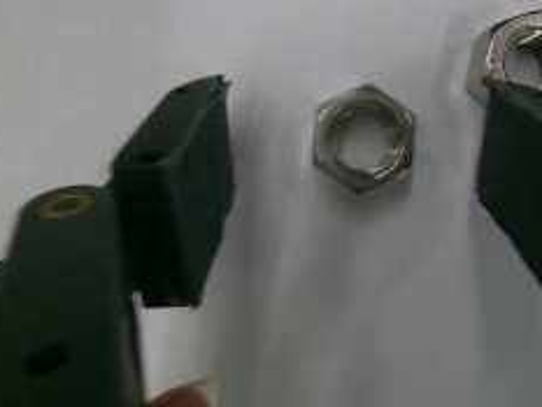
distance from camera to the hex nut at pixel 364,101?
[A] 1.0 in
[B] 2.0 in
[C] 4.1 in
[D] 8.6 in
Answer:
C
Any idea how wide the hex nut at pixel 364,101 is?
[A] 0.8 in
[B] 0.4 in
Answer:
A
